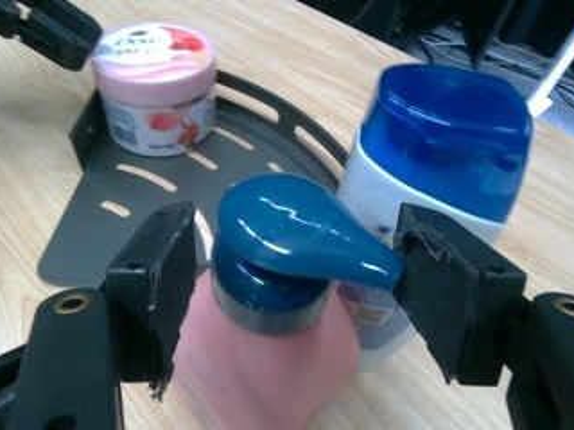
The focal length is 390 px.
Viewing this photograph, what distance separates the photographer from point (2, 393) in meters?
0.061

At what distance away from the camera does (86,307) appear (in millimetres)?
63

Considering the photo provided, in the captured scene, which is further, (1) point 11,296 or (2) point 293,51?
(2) point 293,51

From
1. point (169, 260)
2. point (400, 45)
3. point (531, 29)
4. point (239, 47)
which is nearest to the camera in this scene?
point (169, 260)

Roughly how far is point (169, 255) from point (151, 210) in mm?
216

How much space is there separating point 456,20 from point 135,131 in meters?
2.129

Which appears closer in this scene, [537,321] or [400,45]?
[537,321]

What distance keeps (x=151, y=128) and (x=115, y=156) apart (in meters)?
0.046

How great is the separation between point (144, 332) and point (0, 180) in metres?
0.291

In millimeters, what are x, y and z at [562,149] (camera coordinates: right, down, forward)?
(260, -62, 390)

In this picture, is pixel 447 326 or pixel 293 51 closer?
pixel 447 326

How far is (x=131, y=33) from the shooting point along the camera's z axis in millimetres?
304

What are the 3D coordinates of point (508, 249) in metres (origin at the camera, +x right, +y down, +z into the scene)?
(0.161, 0.026, 0.298)

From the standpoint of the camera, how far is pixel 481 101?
11.0 cm

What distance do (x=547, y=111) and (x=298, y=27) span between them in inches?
59.62

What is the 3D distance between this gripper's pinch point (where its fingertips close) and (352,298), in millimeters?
65

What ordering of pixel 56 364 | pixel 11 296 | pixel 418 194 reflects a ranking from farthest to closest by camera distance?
pixel 11 296 → pixel 418 194 → pixel 56 364

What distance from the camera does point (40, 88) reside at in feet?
1.187

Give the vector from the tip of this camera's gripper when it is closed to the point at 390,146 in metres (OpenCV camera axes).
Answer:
(0.029, -0.026, 0.001)

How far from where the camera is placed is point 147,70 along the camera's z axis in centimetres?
27.1

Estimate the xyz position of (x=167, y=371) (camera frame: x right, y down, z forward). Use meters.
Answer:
(-0.024, 0.032, 0.077)

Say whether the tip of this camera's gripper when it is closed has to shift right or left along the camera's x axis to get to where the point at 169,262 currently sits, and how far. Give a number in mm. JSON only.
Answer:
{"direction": "left", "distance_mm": 23}

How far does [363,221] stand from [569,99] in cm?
199.0

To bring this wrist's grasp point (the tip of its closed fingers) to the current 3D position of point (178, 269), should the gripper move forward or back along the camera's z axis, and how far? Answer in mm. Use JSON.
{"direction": "back", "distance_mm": 28}

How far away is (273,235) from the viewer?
0.088 m

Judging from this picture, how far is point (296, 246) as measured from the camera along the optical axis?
8.7 centimetres

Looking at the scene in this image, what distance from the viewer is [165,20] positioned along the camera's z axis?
481mm
